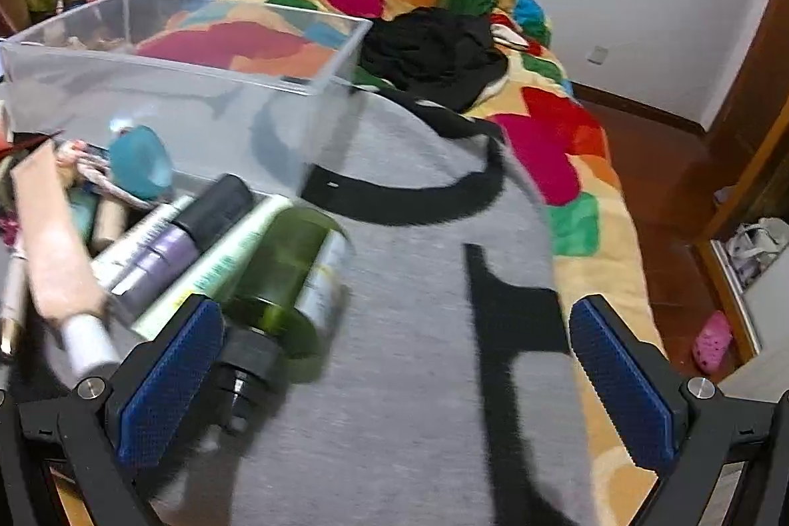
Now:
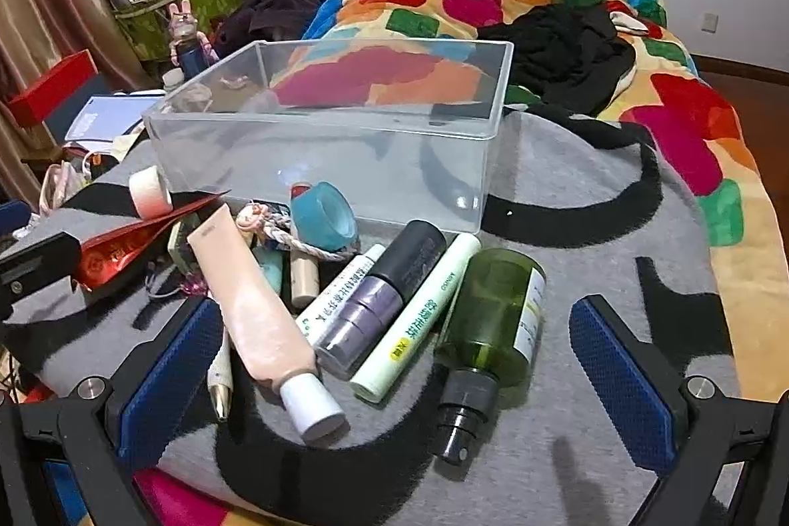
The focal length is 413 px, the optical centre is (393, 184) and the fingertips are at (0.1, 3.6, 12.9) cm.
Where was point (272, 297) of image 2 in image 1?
[74, 235]
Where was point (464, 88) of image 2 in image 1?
[317, 66]
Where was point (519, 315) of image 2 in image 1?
[307, 276]
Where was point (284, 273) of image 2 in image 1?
[93, 216]
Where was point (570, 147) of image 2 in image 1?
[413, 131]
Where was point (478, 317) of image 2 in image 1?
[271, 278]
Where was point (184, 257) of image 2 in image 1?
[7, 192]
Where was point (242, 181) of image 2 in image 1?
[81, 126]
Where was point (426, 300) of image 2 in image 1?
[222, 255]
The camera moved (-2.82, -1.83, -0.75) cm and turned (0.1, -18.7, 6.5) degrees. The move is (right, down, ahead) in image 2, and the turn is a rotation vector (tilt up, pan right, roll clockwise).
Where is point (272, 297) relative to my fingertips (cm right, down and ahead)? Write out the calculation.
In image 1: (74, 235)
Lens distortion: too large to triangulate
Depth: about 19.0 cm
Right of the camera: about -5.9 cm
Down from the camera: about 5.5 cm
Offset = (right, down, depth) - fingertips = (-5.9, 5.5, 19.0) - (0.1, 3.6, 12.9) = (-6.0, 1.9, 6.1) cm
Between the fingers? no
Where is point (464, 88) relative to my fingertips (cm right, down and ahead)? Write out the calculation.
In image 1: (317, 66)
Lens distortion: too large to triangulate
Depth: about 34.7 cm
Right of the camera: about 6.1 cm
Down from the camera: about -8.3 cm
Offset = (right, down, depth) - fingertips = (6.1, -8.3, 34.7) - (0.1, 3.6, 12.9) = (6.0, -11.9, 21.8) cm
Between the fingers? no
